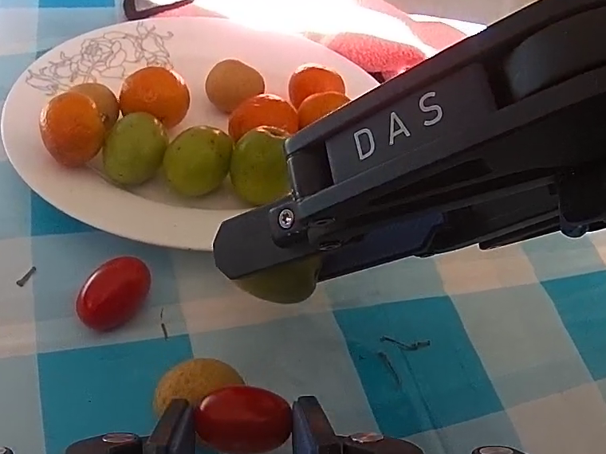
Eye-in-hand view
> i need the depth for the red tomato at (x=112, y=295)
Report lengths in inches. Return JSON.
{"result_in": 8.2}
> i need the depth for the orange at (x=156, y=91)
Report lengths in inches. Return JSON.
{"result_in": 10.7}
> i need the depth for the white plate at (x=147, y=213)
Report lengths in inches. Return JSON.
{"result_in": 9.5}
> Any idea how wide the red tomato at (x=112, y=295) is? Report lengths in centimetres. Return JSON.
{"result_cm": 2.2}
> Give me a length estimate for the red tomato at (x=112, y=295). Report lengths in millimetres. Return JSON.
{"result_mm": 32}
